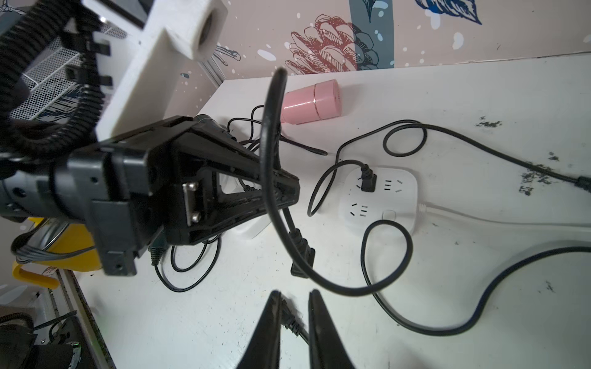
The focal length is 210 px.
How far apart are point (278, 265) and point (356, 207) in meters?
0.147

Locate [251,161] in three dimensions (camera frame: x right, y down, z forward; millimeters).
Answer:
(-27, -12, 135)

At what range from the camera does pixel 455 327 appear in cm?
21.6

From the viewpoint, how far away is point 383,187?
0.957ft

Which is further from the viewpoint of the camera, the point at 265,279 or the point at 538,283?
the point at 265,279

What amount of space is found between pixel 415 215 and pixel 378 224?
0.147 feet

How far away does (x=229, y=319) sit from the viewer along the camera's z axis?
1.031 feet

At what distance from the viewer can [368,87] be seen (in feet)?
1.485

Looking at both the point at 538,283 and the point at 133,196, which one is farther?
the point at 538,283

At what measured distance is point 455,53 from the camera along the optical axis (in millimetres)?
407

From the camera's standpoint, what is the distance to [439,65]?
406mm

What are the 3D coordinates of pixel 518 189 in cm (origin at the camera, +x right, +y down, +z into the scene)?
(27.7, 0.9, 25.5)

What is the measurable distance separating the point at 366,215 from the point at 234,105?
0.538m

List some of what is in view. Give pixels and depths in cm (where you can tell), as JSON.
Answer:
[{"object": "power strip", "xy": [403, 191], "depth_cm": 27.8}, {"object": "black cord", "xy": [265, 133]}]

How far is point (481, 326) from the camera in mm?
209

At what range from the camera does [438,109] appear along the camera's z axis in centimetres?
35.6

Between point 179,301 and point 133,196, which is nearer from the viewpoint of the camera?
point 133,196

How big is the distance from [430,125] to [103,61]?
0.400 m
